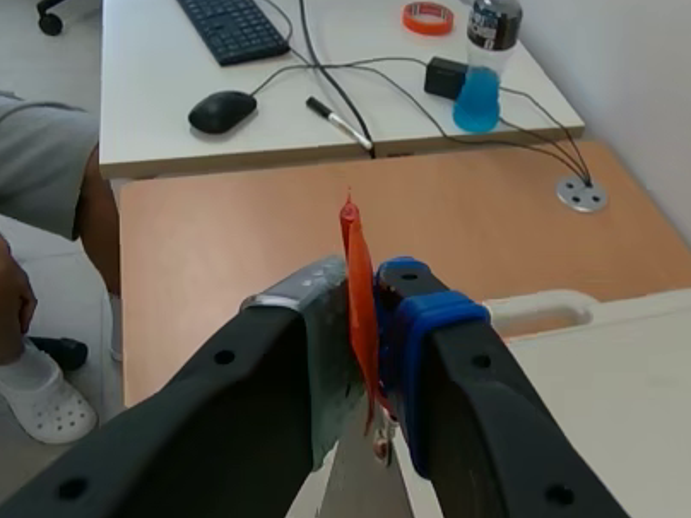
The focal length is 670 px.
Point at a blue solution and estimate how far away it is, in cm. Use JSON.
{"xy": [479, 100], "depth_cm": 94.7}
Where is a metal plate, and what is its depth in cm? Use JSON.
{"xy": [577, 195], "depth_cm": 91.3}
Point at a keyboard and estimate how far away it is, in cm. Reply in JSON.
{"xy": [228, 19], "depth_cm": 105.2}
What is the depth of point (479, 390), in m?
0.083
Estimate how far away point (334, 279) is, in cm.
11.7
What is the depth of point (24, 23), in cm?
217.6
